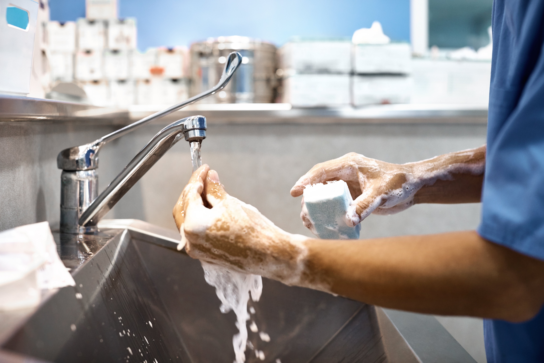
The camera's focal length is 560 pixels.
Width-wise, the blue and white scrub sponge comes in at 5.4 cm.
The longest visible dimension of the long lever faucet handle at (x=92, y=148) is 27.8 cm.
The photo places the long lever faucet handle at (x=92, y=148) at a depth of 75.6 cm.
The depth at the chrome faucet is 75.3 cm.
